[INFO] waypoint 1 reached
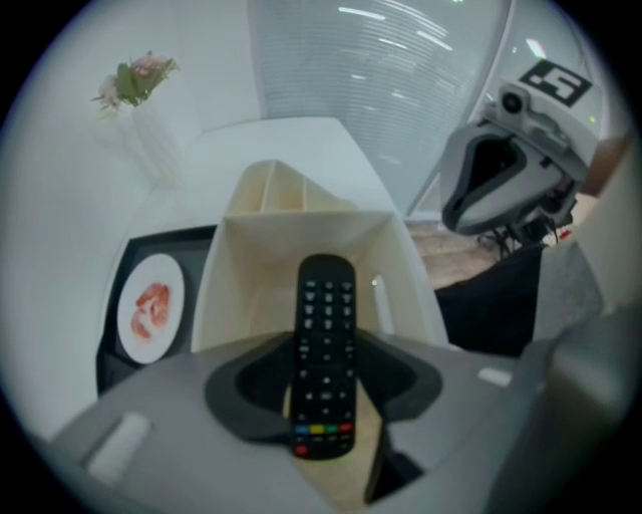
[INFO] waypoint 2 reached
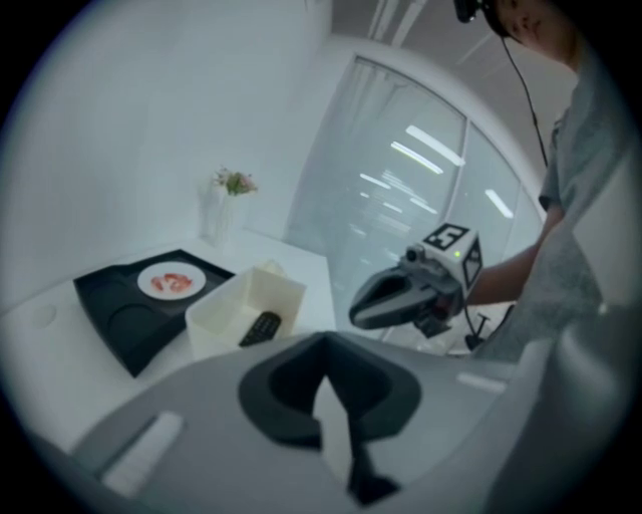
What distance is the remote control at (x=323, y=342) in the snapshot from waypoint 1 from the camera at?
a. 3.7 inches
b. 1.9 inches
a.

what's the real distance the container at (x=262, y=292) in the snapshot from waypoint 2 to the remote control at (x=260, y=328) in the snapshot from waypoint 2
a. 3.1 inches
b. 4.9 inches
a.

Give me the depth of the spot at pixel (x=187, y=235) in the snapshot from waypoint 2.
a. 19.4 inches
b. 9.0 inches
a.

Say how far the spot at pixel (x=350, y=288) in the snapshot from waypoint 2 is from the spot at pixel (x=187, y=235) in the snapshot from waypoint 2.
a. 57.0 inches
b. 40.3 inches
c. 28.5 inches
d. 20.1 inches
b.

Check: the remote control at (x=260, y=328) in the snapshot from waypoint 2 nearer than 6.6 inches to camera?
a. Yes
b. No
b.

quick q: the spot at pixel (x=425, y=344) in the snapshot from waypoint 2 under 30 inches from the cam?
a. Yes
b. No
b.

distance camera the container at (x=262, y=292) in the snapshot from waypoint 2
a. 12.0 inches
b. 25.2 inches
a.

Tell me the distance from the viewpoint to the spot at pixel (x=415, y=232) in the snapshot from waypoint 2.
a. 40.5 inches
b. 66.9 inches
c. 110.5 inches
a.

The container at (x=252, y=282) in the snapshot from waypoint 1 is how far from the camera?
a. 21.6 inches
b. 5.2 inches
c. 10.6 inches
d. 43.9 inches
b.

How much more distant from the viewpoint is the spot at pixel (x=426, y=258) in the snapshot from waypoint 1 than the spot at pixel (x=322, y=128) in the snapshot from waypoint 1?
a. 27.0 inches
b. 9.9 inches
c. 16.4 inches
a.

